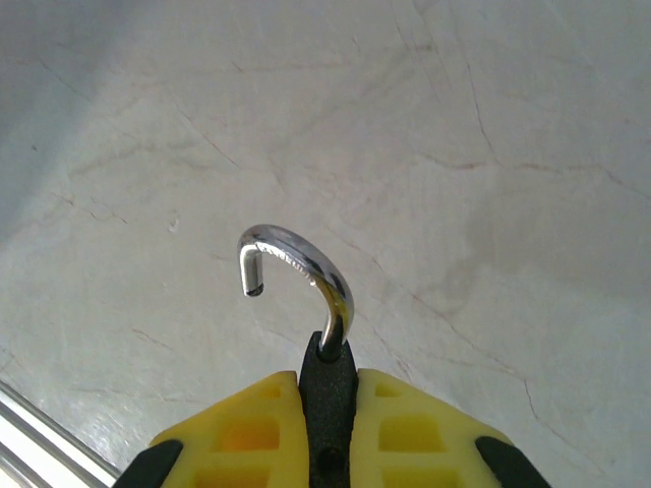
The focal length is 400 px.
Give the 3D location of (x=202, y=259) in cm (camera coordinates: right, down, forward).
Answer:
(-6.5, 0.8, 22.1)

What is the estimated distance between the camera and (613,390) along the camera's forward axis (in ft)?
0.48

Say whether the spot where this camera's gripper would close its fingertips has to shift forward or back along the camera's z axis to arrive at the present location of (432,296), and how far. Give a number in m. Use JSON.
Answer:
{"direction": "forward", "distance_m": 0.080}

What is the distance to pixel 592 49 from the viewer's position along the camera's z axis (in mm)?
147

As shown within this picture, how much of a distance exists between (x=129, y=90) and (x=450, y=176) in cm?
19.5

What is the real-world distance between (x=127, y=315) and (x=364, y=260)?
157 millimetres

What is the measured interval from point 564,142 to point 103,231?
0.25m

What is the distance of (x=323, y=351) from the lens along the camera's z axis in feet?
0.29

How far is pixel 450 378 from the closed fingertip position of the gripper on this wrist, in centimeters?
9.8

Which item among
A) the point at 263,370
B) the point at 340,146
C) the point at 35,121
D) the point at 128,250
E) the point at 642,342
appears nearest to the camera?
the point at 642,342

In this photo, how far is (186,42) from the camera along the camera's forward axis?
0.22 meters

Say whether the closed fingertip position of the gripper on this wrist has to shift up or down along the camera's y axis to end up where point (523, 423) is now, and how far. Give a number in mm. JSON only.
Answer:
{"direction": "down", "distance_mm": 37}

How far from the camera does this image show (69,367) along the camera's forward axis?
0.27 metres

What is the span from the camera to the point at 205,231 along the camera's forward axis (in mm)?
220

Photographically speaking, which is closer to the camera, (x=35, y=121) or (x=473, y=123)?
(x=473, y=123)

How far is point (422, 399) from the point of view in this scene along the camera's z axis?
0.08m

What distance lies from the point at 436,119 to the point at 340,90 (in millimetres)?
47

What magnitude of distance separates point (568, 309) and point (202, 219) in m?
0.18

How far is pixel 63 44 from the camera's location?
26.1cm

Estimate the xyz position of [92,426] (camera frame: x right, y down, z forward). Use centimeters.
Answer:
(-15.1, 12.0, 26.2)

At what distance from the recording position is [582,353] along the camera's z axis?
0.15 meters

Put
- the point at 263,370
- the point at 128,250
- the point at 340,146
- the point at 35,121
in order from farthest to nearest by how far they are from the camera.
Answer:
the point at 35,121 > the point at 128,250 > the point at 263,370 > the point at 340,146

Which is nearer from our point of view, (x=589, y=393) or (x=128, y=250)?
(x=589, y=393)

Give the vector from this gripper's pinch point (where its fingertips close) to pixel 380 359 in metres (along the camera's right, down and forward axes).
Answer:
(0.026, 0.017, 0.090)

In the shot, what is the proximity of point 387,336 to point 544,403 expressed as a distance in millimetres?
67

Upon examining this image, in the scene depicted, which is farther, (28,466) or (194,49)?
(28,466)

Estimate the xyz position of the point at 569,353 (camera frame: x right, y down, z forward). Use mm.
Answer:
(96, 42, 153)
